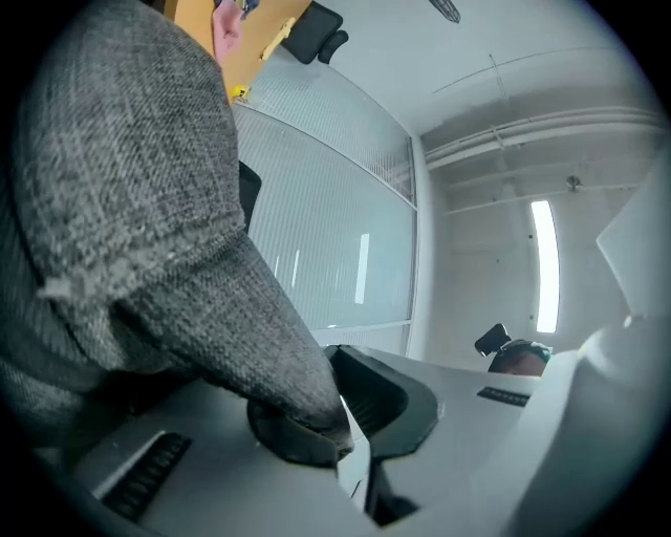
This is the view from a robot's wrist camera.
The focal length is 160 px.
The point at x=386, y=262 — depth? About 3.8 feet.
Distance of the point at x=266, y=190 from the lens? About 2.2 feet.
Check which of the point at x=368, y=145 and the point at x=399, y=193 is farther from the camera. The point at x=399, y=193.
